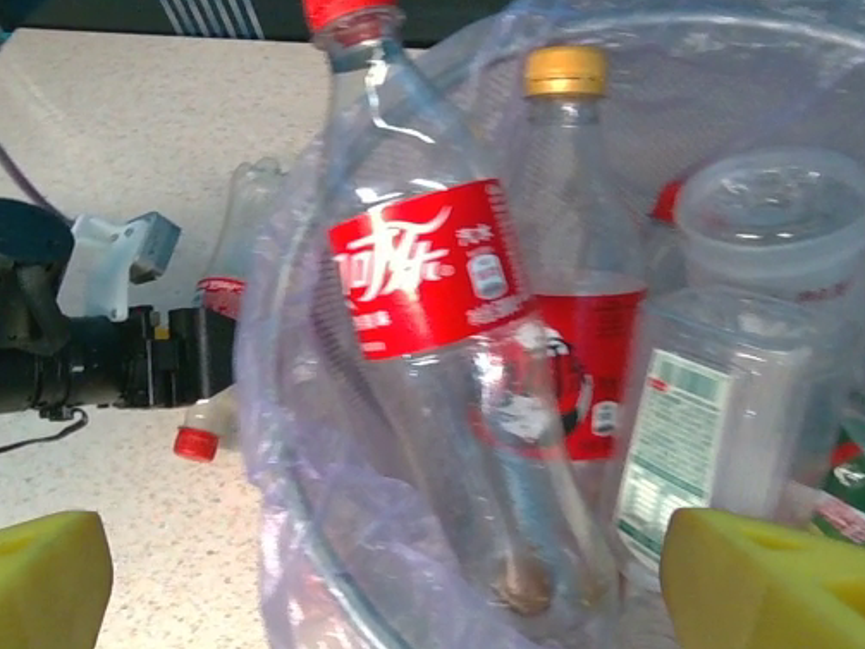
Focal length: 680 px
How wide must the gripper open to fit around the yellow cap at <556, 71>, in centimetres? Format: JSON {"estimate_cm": 1.8}
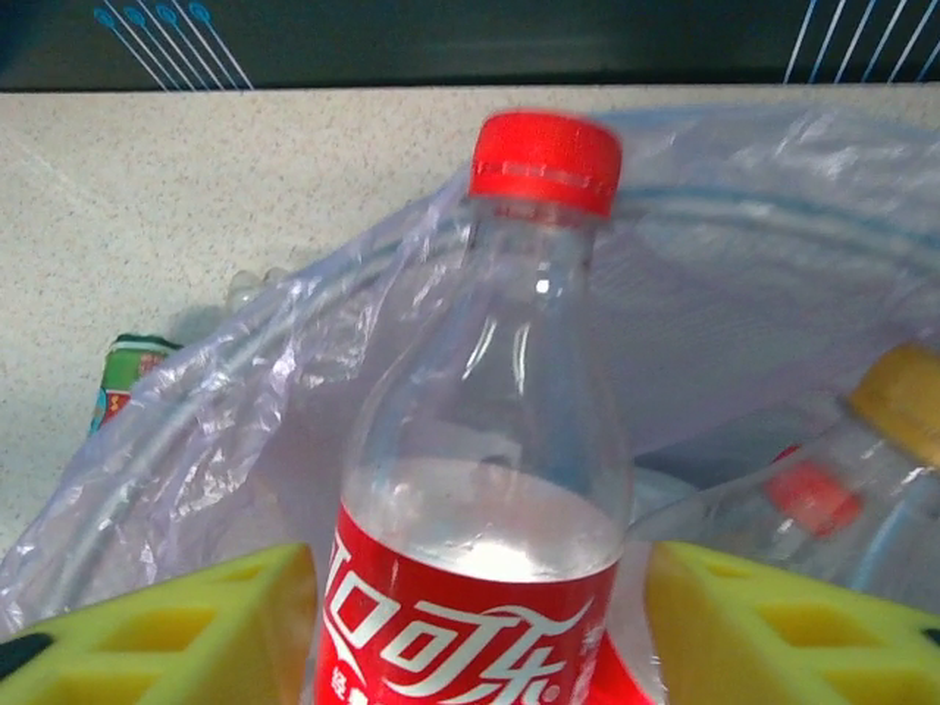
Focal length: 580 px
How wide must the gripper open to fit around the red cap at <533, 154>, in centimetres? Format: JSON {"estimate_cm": 1.7}
